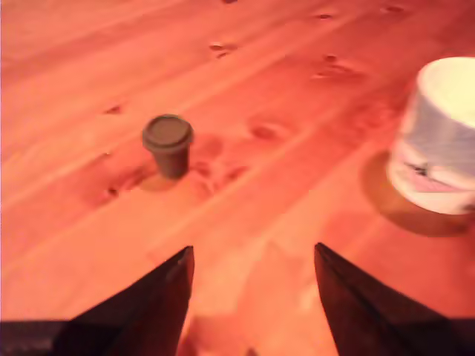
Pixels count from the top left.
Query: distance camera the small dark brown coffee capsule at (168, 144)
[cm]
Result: It's 23.2 cm away.
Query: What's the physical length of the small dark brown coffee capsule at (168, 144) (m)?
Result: Somewhere around 0.048 m.
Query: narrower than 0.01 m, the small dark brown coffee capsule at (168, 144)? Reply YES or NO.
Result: NO
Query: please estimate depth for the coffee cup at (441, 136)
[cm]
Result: I'd estimate 20.1 cm.
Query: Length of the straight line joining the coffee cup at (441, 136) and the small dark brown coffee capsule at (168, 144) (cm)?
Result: I'd say 17.3 cm.
